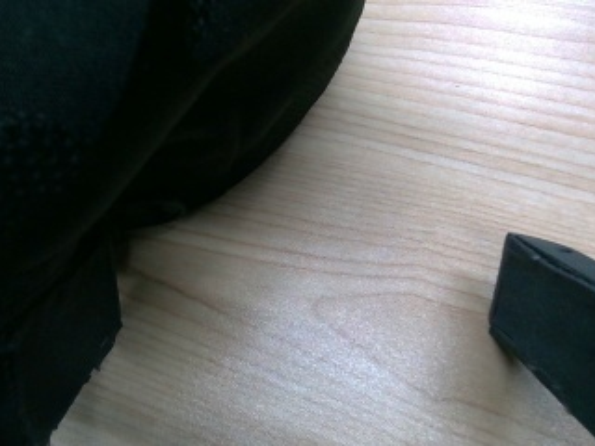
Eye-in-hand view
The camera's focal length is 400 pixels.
estimated depth of the surface at (415, 352): 4.1 in
depth reading for the surface at (391, 316): 4.2 in
closer to viewer the surface at (357, 62) vs the surface at (186, 248): the surface at (186, 248)
depth reading for the surface at (263, 173): 4.9 in
the surface at (508, 71) camera depth: 5.6 in
the surface at (489, 188) distance from viewpoint: 4.9 in
